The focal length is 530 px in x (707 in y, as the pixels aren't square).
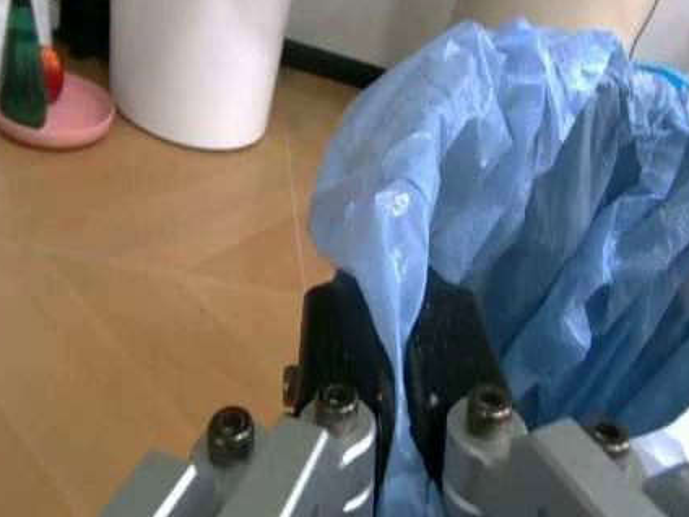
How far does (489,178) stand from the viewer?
16.8 centimetres

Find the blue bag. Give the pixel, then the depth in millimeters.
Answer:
(587, 238), 193 millimeters

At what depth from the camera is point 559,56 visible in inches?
6.79

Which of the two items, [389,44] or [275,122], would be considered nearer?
[275,122]

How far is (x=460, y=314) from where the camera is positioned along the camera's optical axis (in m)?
0.113

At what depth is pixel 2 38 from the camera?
0.913m

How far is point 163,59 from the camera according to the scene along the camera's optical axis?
37.94 inches

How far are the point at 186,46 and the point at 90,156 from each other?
22.7 centimetres

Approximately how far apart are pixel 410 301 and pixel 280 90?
1.344 meters

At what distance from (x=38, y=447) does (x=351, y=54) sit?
1.208 m

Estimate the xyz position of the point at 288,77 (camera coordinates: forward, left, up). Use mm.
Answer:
(1484, 156, 379)

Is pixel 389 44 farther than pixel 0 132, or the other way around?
pixel 389 44

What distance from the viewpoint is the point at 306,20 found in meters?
1.495

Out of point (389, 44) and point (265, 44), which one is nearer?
point (265, 44)

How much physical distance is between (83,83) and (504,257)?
3.428ft

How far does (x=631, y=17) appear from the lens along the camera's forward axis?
107.2 centimetres

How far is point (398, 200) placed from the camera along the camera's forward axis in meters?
0.107

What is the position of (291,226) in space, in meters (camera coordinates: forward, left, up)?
(0.989, 0.098, 0.044)
